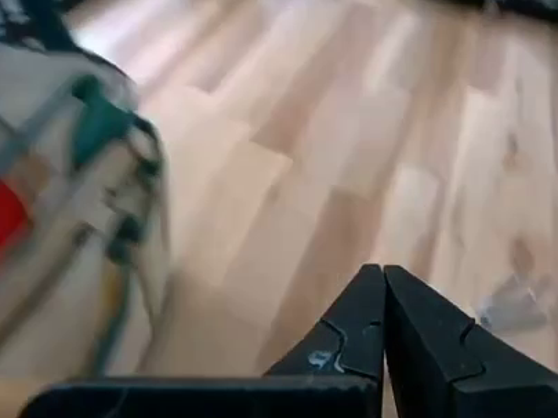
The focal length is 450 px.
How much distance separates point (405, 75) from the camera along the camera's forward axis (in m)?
0.46

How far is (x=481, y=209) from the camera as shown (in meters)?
0.35

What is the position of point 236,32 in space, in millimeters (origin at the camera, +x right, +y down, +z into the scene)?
(-43, -189, 492)

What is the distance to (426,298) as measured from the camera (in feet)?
0.27

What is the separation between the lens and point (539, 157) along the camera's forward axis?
0.39 meters

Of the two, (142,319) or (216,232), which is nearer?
(142,319)

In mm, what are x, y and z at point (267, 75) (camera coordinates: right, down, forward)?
(-10, -131, 445)

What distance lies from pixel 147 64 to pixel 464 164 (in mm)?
310

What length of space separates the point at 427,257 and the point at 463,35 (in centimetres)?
34.7

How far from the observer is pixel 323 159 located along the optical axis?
0.37 metres

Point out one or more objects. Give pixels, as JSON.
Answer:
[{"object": "bag", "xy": [33, 213]}]

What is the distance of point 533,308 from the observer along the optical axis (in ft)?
0.95

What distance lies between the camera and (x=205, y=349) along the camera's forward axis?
0.27 meters

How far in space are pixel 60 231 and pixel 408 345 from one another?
0.446ft

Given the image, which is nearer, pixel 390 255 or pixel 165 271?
pixel 165 271

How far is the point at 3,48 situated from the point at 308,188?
20.8 centimetres

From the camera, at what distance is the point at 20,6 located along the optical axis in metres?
0.20

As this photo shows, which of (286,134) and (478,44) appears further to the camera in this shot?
(478,44)
